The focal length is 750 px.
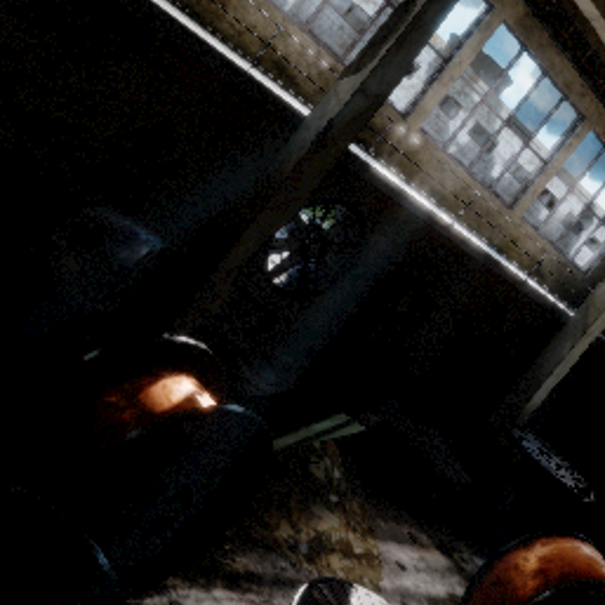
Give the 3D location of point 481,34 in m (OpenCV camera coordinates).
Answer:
(3.31, -4.96, 13.00)

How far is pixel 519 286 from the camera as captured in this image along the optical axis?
1375 cm

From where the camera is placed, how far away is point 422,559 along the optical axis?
11.5m

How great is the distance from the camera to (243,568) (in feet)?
27.9

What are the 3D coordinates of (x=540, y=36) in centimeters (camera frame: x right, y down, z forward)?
(464, -519, 1363)

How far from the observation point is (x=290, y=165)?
929 centimetres

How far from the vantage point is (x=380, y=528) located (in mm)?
11440

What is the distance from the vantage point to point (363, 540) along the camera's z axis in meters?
10.8

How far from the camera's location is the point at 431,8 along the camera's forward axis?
28.5 ft

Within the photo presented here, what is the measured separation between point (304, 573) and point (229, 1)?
773 centimetres

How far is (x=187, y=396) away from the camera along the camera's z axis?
6344mm

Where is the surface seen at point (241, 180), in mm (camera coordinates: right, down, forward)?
(-953, -2119, 12682)

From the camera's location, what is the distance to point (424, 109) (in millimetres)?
13457

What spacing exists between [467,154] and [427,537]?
1451 inches
